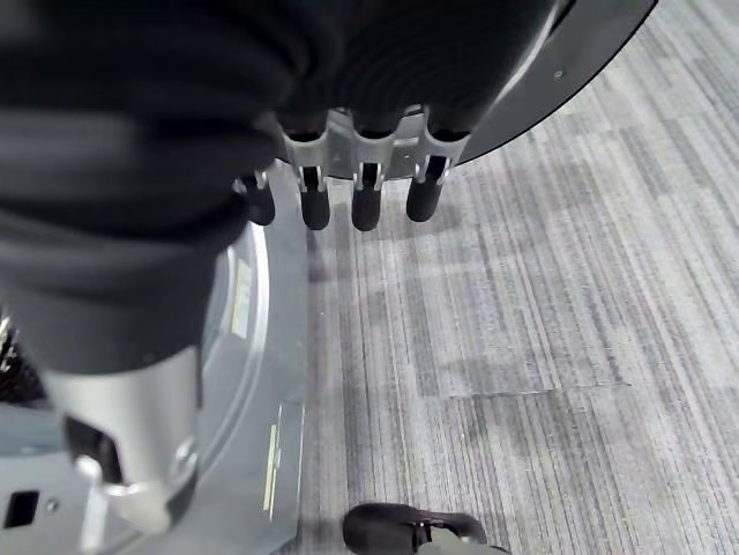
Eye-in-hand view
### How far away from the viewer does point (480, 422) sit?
~19.9 inches

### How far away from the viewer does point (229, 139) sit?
~2.4 inches

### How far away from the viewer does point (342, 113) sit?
~8.5 inches

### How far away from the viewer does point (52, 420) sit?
~10.2 inches

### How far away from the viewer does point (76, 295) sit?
~2.5 inches

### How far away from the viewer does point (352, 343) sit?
~22.7 inches

